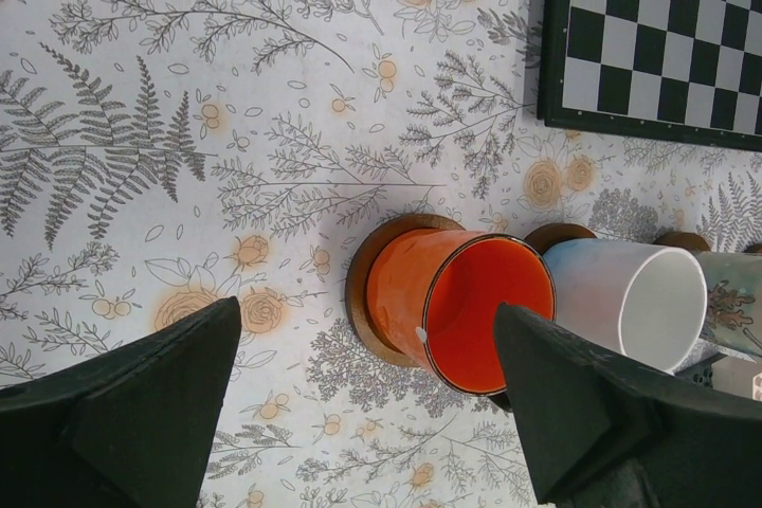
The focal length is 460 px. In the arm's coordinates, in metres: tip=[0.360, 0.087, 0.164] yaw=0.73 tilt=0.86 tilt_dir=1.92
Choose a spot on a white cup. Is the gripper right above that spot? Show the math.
White cup: pixel (629, 285)
Where the gripper would land: (276, 268)
Gap right in the picture ≈ 0.197 m
Gap up in the picture ≈ -0.008 m
Picture right, in the arm's axes = (cos(yaw), sin(yaw)) = (cos(0.73), sin(0.73)) = (0.745, 0.667)
Picture up, in the arm's axes = (-sin(yaw), cos(yaw)) = (-0.667, 0.745)
Move = gap right × picture right + gap up × picture up = 0.197 × (0.745, 0.667) + (-0.008) × (-0.667, 0.745) = (0.152, 0.125) m
New position = tip + move = (0.360, 0.087) + (0.152, 0.125) = (0.512, 0.212) m
Length of the move = √(0.152² + 0.125²) = 0.197 m
Lined up (within 0.02 m)? 0.197 ≥ 0.02, so no
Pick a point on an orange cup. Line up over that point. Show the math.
Orange cup: pixel (414, 309)
Where the gripper would land: (276, 268)
Gap right in the picture ≈ 0.054 m
Gap up in the picture ≈ -0.015 m
Picture right, in the arm's axes = (cos(yaw), sin(yaw)) = (cos(0.73), sin(0.73)) = (0.745, 0.667)
Picture up, in the arm's axes = (-sin(yaw), cos(yaw)) = (-0.667, 0.745)
Move = gap right × picture right + gap up × picture up = 0.054 × (0.745, 0.667) + (-0.015) × (-0.667, 0.745) = (0.050, 0.025) m
New position = tip + move = (0.360, 0.087) + (0.050, 0.025) = (0.410, 0.112) m
Length of the move = √(0.050² + 0.025²) = 0.056 m
Lined up already (within 0.02 m)? 0.056 ≥ 0.02, so no
